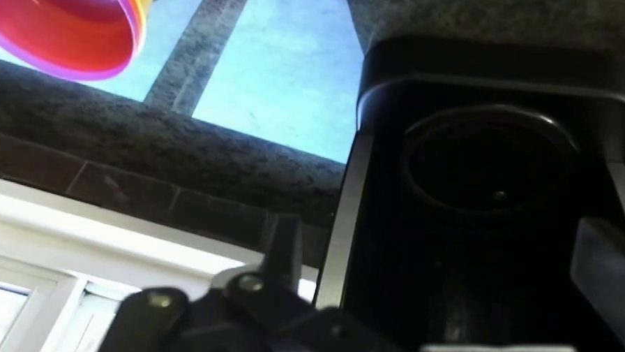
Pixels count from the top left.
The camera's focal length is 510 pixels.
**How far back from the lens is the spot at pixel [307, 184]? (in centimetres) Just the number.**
53

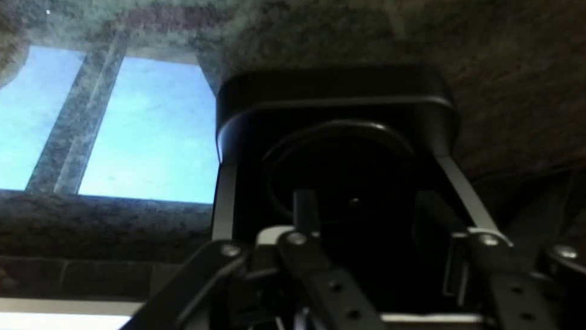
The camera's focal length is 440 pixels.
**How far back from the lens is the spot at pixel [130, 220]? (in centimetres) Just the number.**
47

